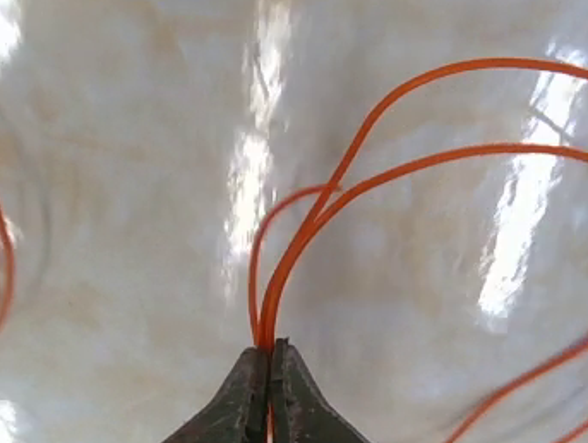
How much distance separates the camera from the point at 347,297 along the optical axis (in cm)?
18.8

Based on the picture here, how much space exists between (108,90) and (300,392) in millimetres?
105

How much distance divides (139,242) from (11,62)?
5.8 cm

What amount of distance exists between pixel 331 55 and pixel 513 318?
8.6 centimetres

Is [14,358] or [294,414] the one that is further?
[14,358]

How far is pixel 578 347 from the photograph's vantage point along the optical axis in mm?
184

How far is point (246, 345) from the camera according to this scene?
19.6 centimetres

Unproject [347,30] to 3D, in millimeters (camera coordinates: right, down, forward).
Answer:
(13, -46, 167)

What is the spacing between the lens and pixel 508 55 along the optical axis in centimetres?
16.5

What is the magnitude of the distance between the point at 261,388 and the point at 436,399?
0.311 ft

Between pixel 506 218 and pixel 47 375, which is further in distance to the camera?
pixel 47 375

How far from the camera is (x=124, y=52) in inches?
6.90

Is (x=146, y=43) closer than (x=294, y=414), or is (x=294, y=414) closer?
(x=294, y=414)

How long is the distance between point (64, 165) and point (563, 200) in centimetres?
13.4

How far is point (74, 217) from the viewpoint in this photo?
19.1cm

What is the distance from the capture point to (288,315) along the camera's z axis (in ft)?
0.629

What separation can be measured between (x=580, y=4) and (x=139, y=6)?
0.347 feet

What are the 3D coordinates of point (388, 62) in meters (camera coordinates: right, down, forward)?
(0.023, -0.039, 0.168)

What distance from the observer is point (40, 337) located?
0.204 m

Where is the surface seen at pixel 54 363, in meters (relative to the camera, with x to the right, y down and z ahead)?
(-0.075, 0.044, 0.206)

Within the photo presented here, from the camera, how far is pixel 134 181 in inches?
7.30

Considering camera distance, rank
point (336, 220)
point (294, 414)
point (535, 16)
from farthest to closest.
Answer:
point (336, 220) → point (535, 16) → point (294, 414)

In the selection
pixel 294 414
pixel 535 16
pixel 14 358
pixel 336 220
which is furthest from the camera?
pixel 14 358
